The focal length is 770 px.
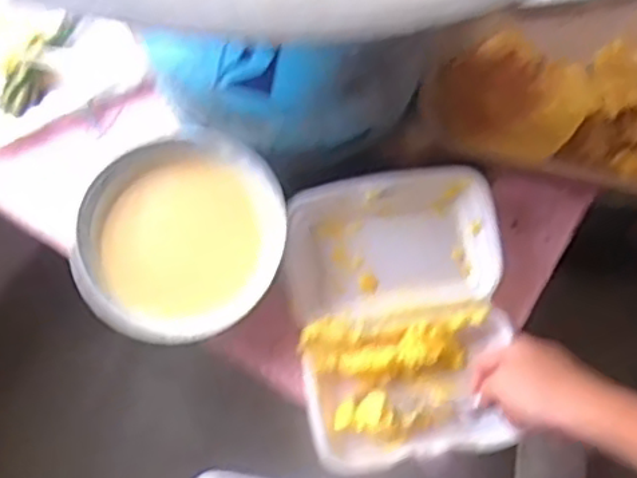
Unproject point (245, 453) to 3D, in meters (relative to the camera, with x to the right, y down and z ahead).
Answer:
(-0.115, 0.338, 1.235)

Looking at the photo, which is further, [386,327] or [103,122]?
[103,122]

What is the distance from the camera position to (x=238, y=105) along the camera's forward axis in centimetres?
59.2

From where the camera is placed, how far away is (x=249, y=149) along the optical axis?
0.650 m

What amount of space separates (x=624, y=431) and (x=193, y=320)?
326mm

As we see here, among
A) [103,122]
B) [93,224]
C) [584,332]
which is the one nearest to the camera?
[93,224]

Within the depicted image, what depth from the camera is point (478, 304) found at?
2.165 ft

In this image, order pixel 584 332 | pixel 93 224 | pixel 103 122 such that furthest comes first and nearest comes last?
pixel 584 332, pixel 103 122, pixel 93 224

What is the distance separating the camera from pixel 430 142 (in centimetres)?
69.2

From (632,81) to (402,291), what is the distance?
29.2cm

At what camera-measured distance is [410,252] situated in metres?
0.688

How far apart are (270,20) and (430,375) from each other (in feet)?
1.325

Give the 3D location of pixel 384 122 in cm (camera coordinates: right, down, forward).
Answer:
(5.7, -9.9, 65.8)

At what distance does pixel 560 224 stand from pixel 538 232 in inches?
0.86

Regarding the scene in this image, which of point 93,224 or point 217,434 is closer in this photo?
point 93,224

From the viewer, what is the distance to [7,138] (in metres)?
0.712

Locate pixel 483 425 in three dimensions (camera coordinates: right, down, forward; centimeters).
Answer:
(13.1, 14.7, 61.8)

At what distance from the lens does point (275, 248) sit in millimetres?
631

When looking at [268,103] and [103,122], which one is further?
[103,122]

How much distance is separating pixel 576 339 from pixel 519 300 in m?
0.591

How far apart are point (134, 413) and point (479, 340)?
79.6 cm

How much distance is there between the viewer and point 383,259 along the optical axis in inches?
27.09

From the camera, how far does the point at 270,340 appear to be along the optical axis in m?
0.672
